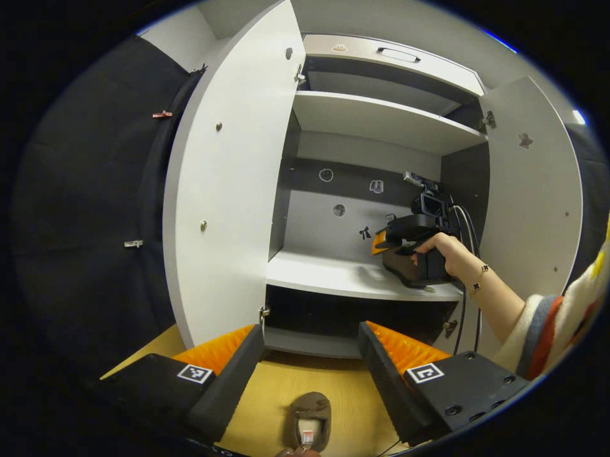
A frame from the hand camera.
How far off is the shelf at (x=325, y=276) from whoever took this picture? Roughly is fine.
The camera is 45 centimeters from the shelf at (x=325, y=276).

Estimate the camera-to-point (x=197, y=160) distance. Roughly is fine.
14 centimeters or so.

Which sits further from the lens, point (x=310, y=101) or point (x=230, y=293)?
Point (x=310, y=101), I'd say.

